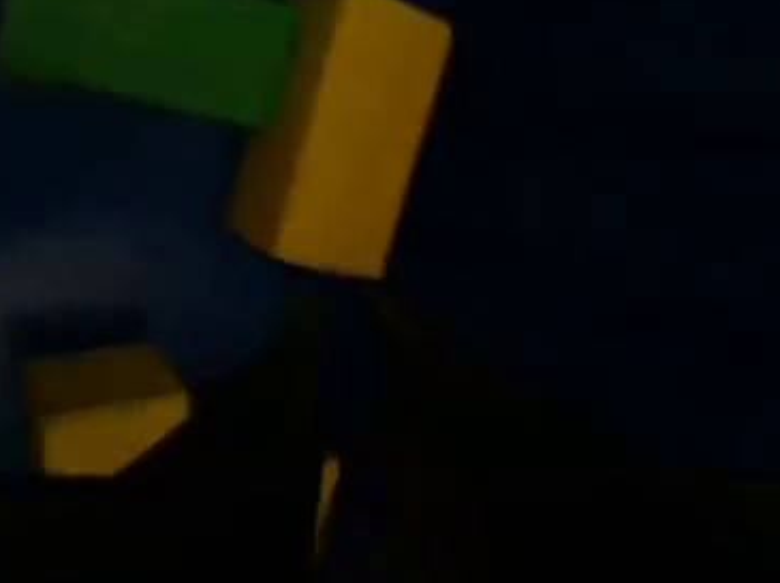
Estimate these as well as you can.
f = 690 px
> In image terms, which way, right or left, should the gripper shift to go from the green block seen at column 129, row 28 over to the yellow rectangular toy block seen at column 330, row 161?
right
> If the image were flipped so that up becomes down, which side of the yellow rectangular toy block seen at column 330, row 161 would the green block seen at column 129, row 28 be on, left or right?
left
